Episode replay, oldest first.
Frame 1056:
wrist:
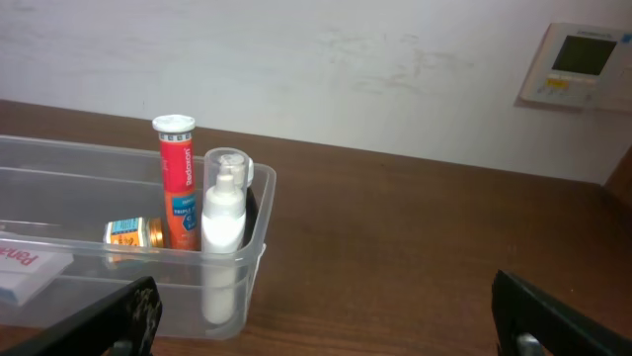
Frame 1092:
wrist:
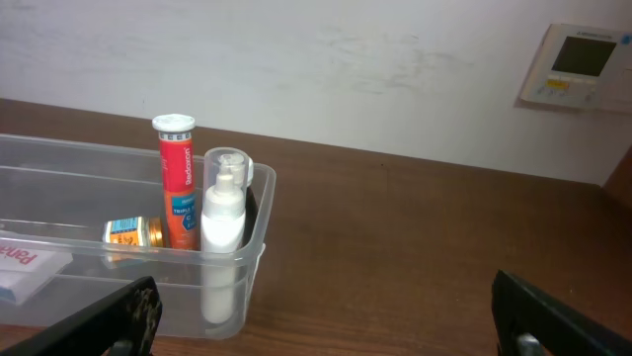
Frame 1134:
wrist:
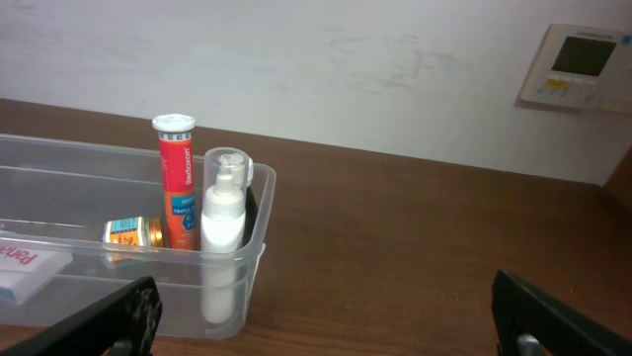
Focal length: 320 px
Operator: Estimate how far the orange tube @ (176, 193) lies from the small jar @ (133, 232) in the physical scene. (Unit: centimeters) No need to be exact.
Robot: 5 centimeters
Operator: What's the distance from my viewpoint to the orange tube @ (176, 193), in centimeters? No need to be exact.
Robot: 29 centimeters
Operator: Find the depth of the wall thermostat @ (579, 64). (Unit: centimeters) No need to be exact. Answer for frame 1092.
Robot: 53 centimeters
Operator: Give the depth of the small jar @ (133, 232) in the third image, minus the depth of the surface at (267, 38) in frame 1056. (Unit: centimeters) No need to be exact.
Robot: -25 centimeters
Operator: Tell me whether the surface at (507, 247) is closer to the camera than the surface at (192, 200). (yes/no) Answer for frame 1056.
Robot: No
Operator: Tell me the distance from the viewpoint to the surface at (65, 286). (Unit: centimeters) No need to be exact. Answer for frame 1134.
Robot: 22 centimeters
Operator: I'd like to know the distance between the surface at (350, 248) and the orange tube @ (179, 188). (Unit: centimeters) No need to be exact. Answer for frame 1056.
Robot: 20 centimeters
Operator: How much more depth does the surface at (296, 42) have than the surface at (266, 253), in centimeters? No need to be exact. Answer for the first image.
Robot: 19 centimeters
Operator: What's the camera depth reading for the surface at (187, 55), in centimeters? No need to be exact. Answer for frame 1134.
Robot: 56 centimeters
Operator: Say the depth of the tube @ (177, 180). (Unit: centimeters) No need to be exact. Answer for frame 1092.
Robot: 29 centimeters
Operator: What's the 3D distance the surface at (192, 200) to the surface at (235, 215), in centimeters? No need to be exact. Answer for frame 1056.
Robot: 9 centimeters
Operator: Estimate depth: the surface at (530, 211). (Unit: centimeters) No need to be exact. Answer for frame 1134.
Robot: 51 centimeters
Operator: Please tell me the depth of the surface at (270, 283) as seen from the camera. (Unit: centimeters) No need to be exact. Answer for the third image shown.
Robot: 31 centimeters
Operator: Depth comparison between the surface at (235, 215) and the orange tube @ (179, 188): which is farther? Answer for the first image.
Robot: The orange tube @ (179, 188)
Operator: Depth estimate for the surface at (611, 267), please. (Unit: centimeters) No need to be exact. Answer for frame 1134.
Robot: 41 centimeters
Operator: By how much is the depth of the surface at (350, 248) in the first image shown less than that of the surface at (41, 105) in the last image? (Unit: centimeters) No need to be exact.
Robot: 24 centimeters
